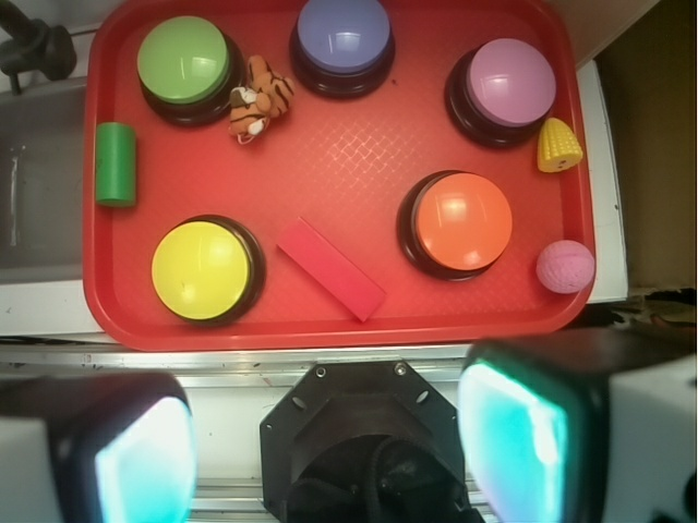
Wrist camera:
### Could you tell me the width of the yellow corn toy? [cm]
Approx. 3.2 cm

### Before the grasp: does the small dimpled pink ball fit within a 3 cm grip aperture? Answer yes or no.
No

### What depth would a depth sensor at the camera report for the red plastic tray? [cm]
Approx. 29.7 cm

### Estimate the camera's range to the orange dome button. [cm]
Approx. 26.1 cm

